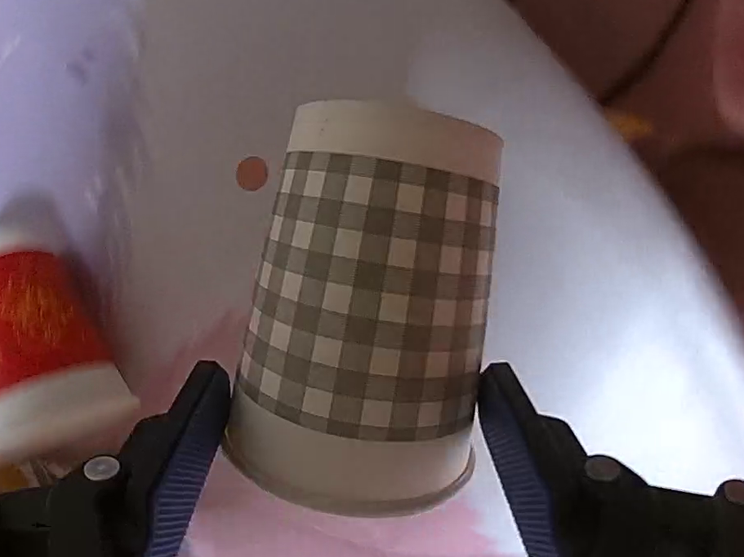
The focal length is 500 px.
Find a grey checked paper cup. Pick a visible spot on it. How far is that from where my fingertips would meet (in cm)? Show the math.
Where the fingertips would meet: at (353, 366), depth ~ 13.1 cm
Grey checked paper cup: at (369, 305), depth ~ 9.2 cm
Forward = object depth - fingertip depth = 9.2 - 13.1 = -3.9 cm
Right of the fingertips ~ 0.3 cm
Down from the fingertips ~ -2.2 cm
Straight-line distance = sqrt(forward**2 + right**2 + down**2) = sqrt((-3.9)**2 + 0.3**2 + (-2.2)**2) = 4.5 cm
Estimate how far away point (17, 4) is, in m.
0.217
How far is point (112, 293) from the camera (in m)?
0.200
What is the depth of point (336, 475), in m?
0.089
